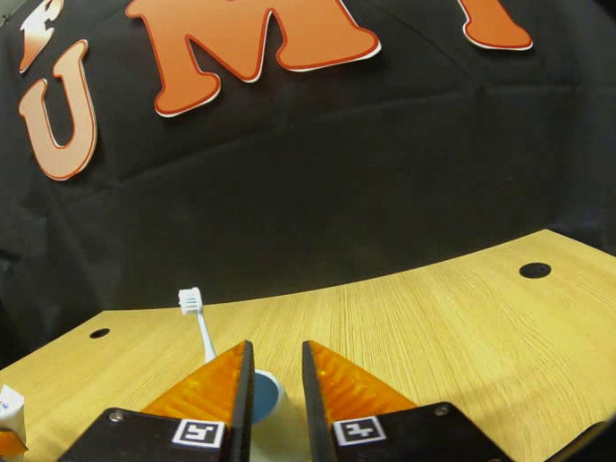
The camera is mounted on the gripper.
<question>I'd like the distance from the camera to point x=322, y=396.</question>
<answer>95 mm.</answer>
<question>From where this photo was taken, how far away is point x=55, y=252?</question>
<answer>566 mm.</answer>
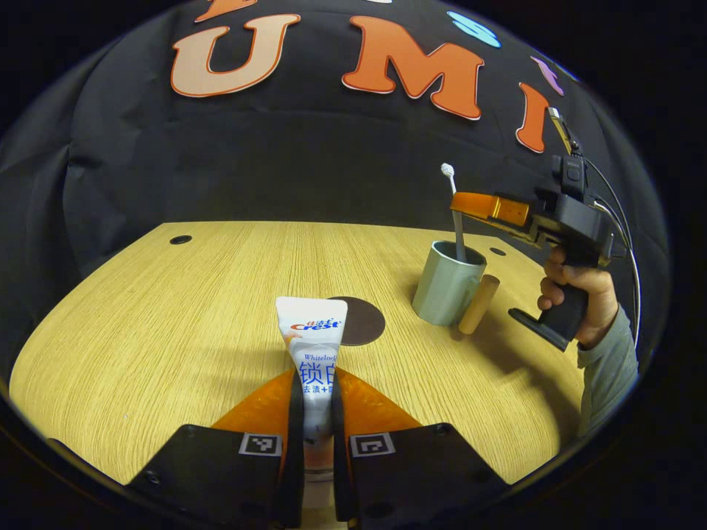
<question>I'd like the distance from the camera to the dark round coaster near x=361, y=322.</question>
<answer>327 mm.</answer>
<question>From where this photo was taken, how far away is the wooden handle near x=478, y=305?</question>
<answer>274 mm.</answer>
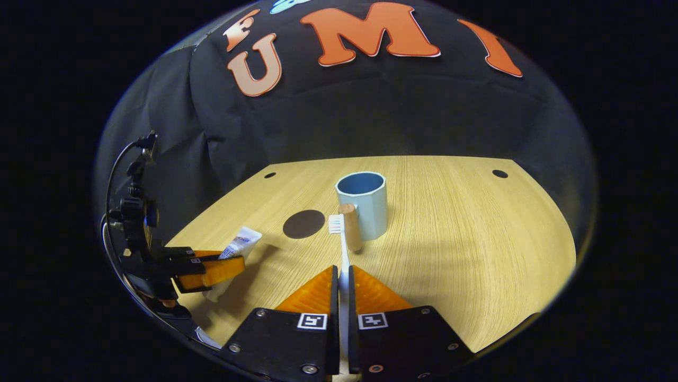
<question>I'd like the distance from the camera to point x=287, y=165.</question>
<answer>770 mm.</answer>
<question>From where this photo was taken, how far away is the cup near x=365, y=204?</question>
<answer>229 mm.</answer>
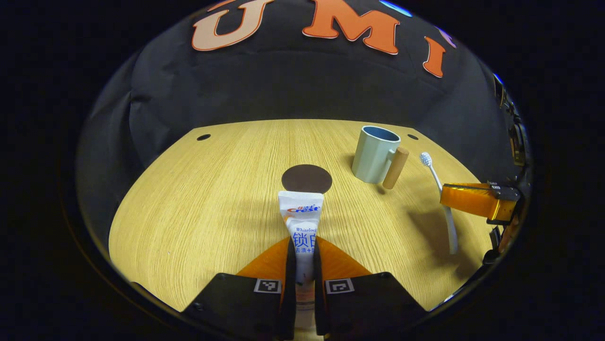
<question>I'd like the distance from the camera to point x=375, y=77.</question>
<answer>386 mm.</answer>
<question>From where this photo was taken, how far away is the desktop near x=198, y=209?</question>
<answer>199 mm.</answer>
